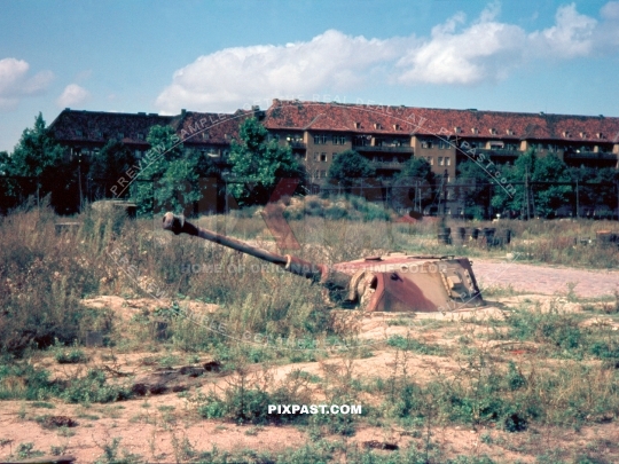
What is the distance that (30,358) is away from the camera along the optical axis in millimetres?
7113

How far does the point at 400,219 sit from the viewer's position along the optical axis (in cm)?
2809

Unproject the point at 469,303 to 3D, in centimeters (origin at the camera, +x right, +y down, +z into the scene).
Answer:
(235, 105, 1003)

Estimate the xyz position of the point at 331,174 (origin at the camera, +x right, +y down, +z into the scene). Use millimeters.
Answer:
(1402, -3595, 42698)

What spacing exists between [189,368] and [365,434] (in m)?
2.39

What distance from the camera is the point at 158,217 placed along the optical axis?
1719 cm

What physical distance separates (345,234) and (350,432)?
995 centimetres

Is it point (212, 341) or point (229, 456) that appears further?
point (212, 341)

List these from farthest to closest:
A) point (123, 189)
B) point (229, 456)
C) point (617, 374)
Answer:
point (123, 189), point (617, 374), point (229, 456)

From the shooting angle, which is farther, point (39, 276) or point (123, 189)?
point (123, 189)

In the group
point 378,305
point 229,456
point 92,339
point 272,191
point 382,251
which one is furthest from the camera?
point 272,191

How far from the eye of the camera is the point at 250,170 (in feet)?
104

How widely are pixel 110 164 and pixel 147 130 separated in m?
10.3

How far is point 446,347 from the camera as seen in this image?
753cm

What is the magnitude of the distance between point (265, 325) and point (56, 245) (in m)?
4.07

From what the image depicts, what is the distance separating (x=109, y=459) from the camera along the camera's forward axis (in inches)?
170

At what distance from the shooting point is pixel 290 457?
173 inches

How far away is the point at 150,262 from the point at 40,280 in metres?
1.80

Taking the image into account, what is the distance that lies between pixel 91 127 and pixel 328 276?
40.1 meters

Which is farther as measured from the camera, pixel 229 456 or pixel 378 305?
pixel 378 305

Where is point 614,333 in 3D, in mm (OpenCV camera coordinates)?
(3734, 1247, 8346)

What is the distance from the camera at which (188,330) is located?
26.2ft

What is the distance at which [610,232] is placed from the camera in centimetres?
2114
